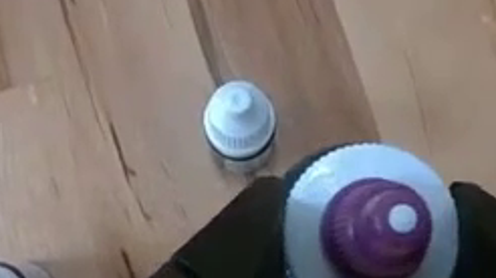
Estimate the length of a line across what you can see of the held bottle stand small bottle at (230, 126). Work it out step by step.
Actual size ≈ 1.8 cm
Edge pixels: (204, 126), (275, 126)
Apparent size = 275 - 204 = 71 px
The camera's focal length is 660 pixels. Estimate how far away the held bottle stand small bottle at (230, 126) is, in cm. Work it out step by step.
Depth = focal length * actual size / apparent size = 660 * 1.8 / 71 = 16.7 cm
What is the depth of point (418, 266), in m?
0.088
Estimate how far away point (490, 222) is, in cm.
9.1
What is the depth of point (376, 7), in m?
0.208
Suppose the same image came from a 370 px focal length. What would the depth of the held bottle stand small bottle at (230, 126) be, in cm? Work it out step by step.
Depth = focal length * actual size / apparent size = 370 * 1.8 / 71 = 9.4 cm
